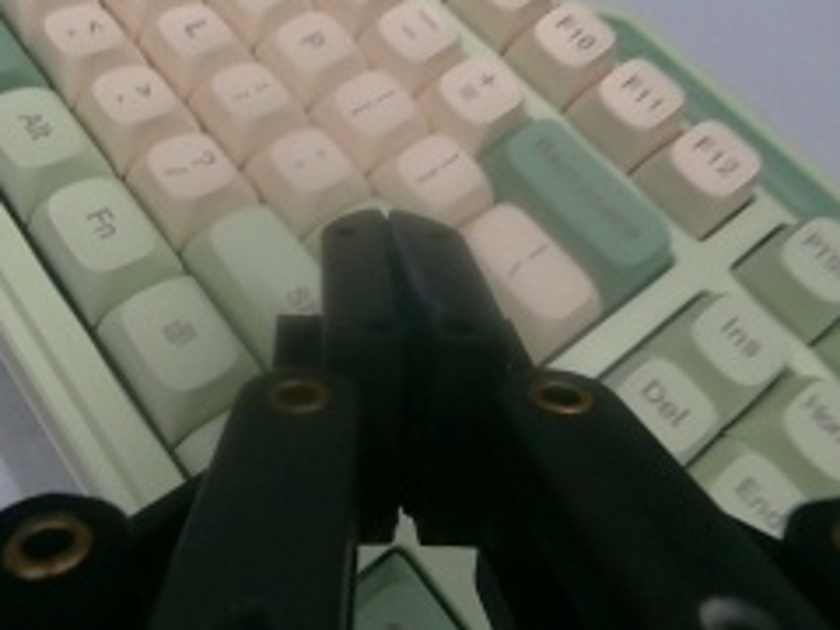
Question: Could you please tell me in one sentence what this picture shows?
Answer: A black gripper is positioned over a computer keyboard with cream and green keycaps.

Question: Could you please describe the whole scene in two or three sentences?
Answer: A keyboard with cream, pale green and darker green keys sits at an angle, filling most of the view. A black gripper with brass-coloured rings at its joints reaches in from the bottom, covering part of the keys. A plain greyish surface is visible behind the keyboard at the top right.

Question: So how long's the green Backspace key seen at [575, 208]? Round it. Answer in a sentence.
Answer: At its longest, the green Backspace key seen at [575, 208] measures roughly 0.04 metres.

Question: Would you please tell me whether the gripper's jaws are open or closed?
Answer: Closed, or very nearly so

